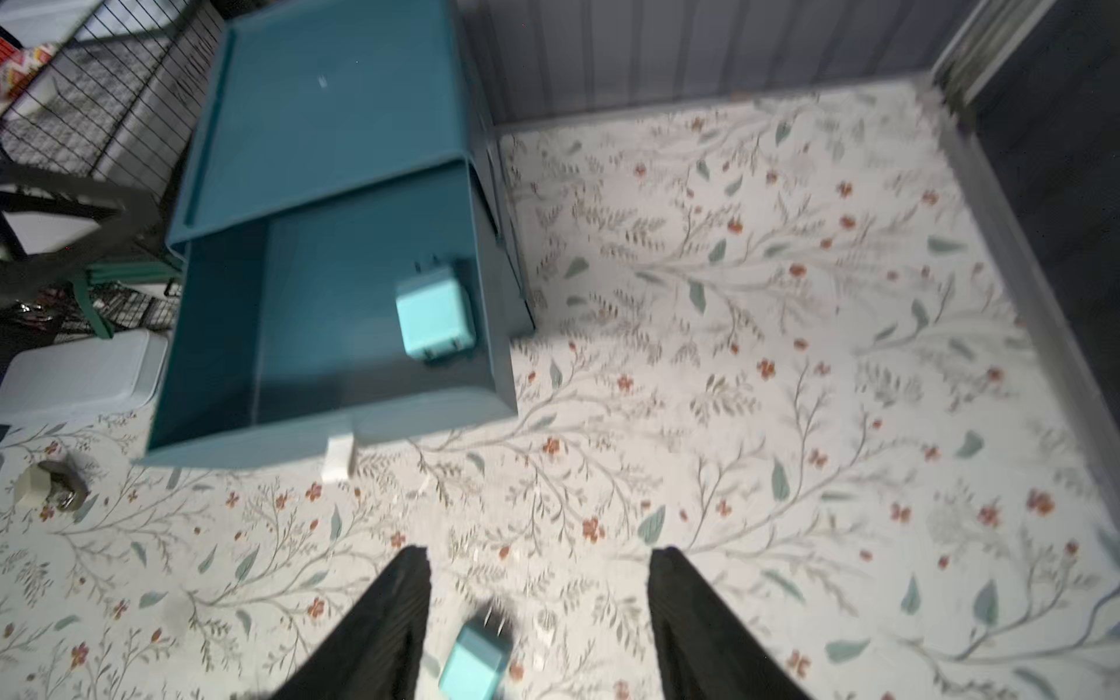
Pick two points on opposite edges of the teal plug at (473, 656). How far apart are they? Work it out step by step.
Actual size ≈ 4.2 cm
Endpoints: (453, 647), (504, 670)
Size in the image = √((504 - 453)² + (670 - 647)²) = 56 px
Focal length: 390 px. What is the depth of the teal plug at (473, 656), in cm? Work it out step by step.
Distance from the camera = focal length · actual size / size in the image = 390 · 4.2 / 56 = 29.2 cm
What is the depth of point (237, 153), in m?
0.249
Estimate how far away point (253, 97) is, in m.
0.268
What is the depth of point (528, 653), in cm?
31.5
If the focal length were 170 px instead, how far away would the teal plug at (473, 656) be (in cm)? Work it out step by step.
Distance from the camera = focal length · actual size / size in the image = 170 · 4.2 / 56 = 12.8 cm
